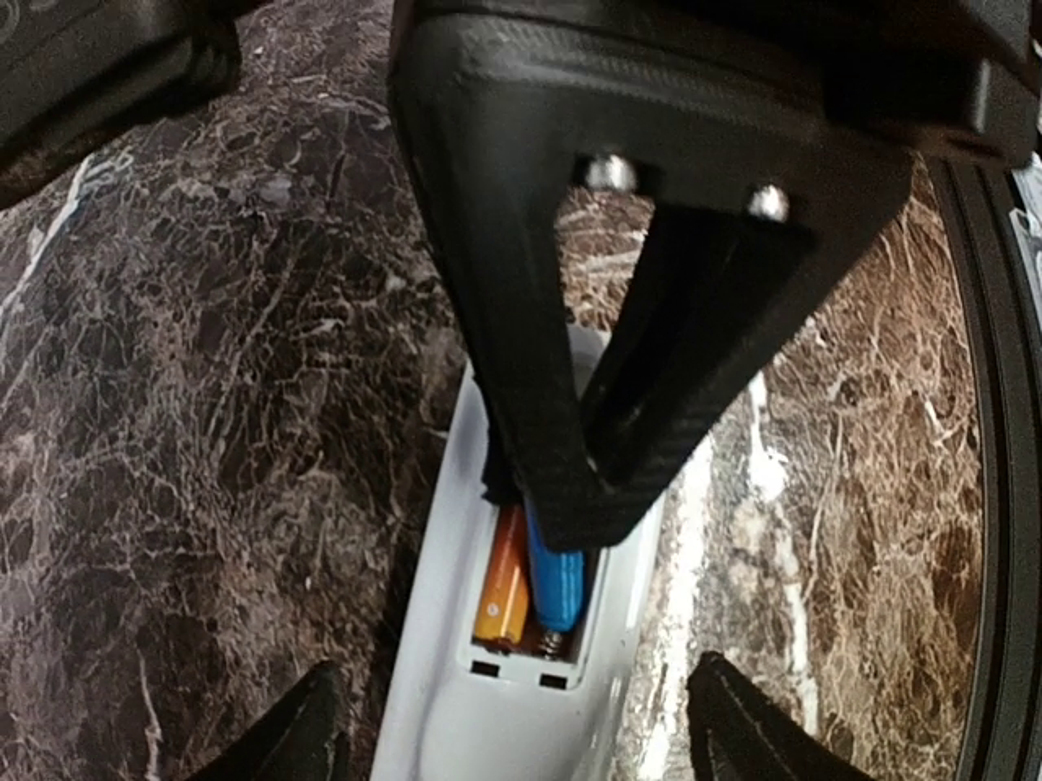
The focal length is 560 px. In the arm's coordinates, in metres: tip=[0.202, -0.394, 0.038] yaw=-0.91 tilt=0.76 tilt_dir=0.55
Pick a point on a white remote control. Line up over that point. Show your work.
White remote control: pixel (490, 716)
Where the gripper would land: (518, 683)
Gap right in the image ~ -0.006 m
Gap up in the image ~ -0.007 m
Image right, in the arm's axes = (cos(yaw), sin(yaw)) = (cos(-0.91), sin(-0.91)) = (0.614, -0.790)
Image up, in the arm's axes = (-sin(yaw), cos(yaw)) = (0.790, 0.614)
Move = gap right * image right + gap up * image up = -0.006 * (0.614, -0.790) + (-0.007) * (0.790, 0.614) = (-0.009, 0.000) m
Goal = tip + move = (0.202, -0.394) + (-0.009, 0.000) = (0.193, -0.394) m
Distance to move = sqrt((-0.009)**2 + 0.000**2) = 0.009 m
Lined up before the move (within 0.02 m)? 0.009 < 0.02, so yes
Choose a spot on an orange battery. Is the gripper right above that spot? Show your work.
Orange battery: pixel (502, 591)
Where the gripper would land: (518, 683)
Gap right in the image ~ -0.003 m
Gap up in the image ~ 0.017 m
Image right, in the arm's axes = (cos(yaw), sin(yaw)) = (cos(-0.91), sin(-0.91)) = (0.614, -0.790)
Image up, in the arm's axes = (-sin(yaw), cos(yaw)) = (0.790, 0.614)
Move = gap right * image right + gap up * image up = -0.003 * (0.614, -0.790) + 0.017 * (0.790, 0.614) = (0.012, 0.013) m
Goal = tip + move = (0.202, -0.394) + (0.012, 0.013) = (0.214, -0.381) m
Distance to move = sqrt(0.012**2 + 0.013**2) = 0.018 m
Lined up (within 0.02 m)? 0.018 < 0.02, so yes
